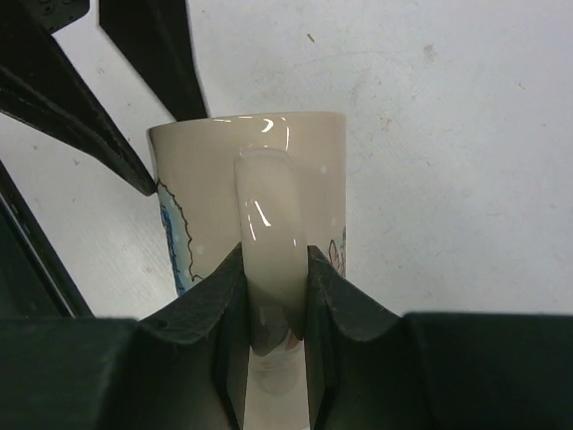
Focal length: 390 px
- The mug at (x=318, y=166) is how far from the camera? Answer in mm. Just the number.
= 154
- What's the depth of the spot at pixel (x=504, y=90) in this frame? Answer in mm. Just the number.
= 407
- From the camera's point of view, which is nearer: the spot at pixel (x=228, y=163) or the spot at pixel (x=221, y=367)?
= spot at pixel (x=221, y=367)
- Looking at this photo, what's the depth of the spot at pixel (x=443, y=106)? Answer in mm. Just the number.
= 405
- please estimate depth for the spot at pixel (x=570, y=340)
Answer in mm. Just the number.
= 33
- Camera distance of the spot at pixel (x=336, y=86)? Answer in mm. Just the number.
= 411
